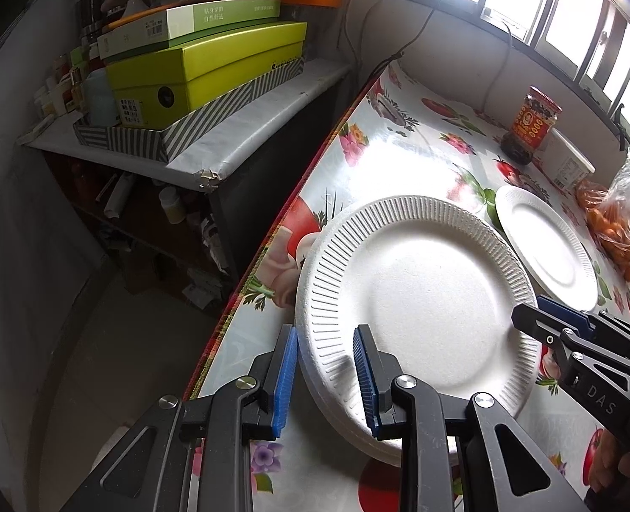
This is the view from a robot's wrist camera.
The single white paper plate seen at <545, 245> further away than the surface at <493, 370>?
Yes

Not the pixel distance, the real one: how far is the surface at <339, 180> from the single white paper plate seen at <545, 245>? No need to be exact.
Approximately 9 in

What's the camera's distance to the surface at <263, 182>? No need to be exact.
Approximately 14 in

